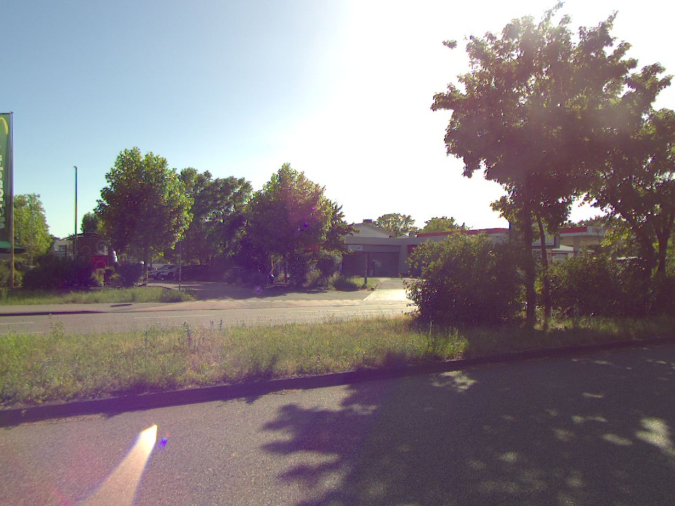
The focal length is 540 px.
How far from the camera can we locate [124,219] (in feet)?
100

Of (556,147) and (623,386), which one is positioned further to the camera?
(556,147)

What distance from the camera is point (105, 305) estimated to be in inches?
820

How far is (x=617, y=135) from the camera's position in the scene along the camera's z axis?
582 inches

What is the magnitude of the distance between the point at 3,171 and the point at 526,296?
26809mm

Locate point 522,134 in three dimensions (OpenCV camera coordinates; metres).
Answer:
(3.58, -2.23, 11.05)

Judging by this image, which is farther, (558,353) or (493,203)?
(493,203)

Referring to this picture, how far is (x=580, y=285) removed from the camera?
551 inches

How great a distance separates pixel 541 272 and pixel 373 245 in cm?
4968

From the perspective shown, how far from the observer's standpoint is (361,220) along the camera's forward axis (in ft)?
257

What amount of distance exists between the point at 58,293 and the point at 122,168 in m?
10.3

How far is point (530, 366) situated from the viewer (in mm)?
8261

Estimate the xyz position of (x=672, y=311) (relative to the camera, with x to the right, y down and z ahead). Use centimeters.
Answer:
(871, 148, 1522)

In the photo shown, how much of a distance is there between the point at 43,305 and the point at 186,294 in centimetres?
658

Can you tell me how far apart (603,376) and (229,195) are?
49.9 m

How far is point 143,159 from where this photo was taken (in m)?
31.0

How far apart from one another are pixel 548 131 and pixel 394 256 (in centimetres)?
5298

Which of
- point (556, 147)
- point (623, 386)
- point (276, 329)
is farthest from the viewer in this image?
point (556, 147)

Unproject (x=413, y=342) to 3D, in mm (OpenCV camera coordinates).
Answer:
(1138, 1310, 8388)

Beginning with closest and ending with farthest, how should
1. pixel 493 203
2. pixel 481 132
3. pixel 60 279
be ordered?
pixel 481 132 < pixel 493 203 < pixel 60 279

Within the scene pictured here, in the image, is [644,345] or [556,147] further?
[556,147]

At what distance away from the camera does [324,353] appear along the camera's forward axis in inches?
281

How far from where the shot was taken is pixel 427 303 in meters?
11.9
